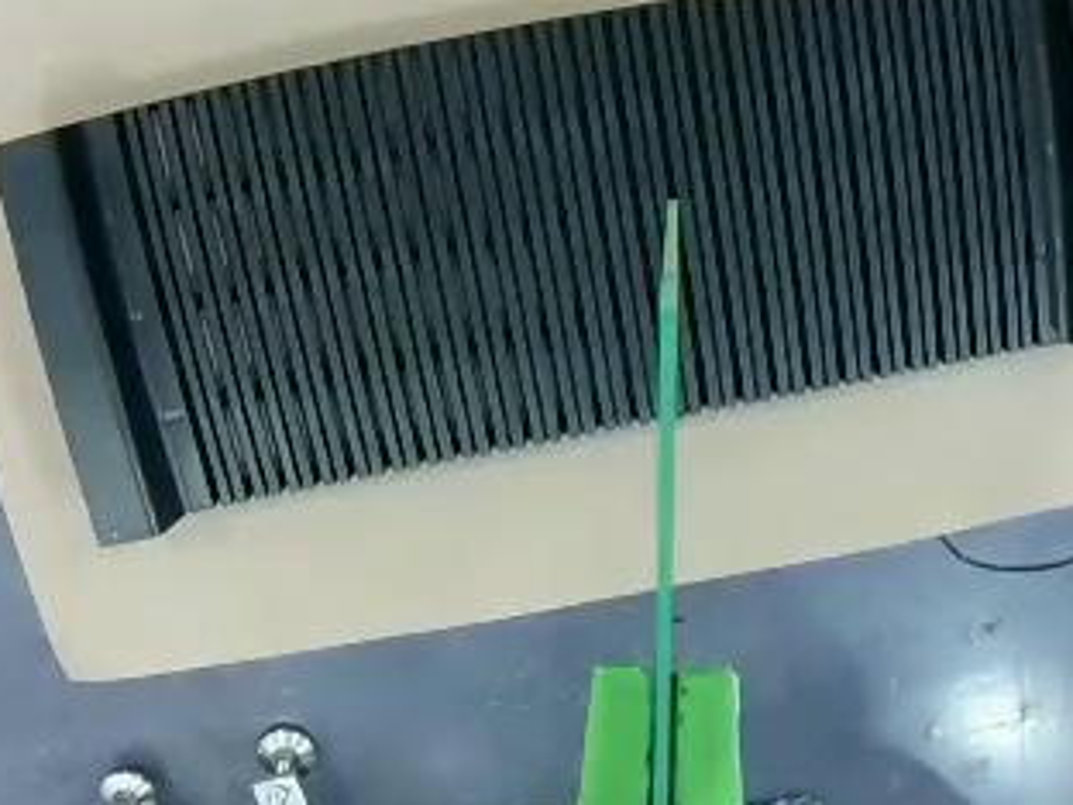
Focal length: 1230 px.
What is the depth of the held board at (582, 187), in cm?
53.1
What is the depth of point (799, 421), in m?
0.57
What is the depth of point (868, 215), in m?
0.53
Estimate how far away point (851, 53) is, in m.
0.50
